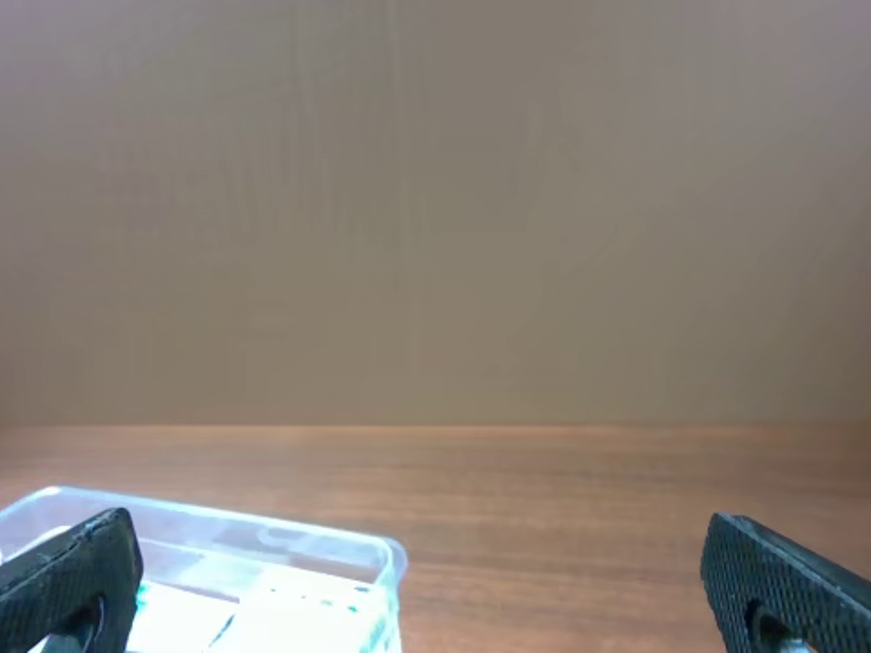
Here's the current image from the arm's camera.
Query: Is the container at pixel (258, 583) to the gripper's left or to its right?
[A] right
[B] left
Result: [B]
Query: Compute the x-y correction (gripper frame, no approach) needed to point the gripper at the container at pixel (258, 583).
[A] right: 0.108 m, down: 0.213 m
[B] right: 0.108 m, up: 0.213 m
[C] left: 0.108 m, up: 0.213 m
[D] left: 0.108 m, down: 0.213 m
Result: [D]
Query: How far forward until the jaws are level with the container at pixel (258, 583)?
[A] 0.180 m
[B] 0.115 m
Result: [A]
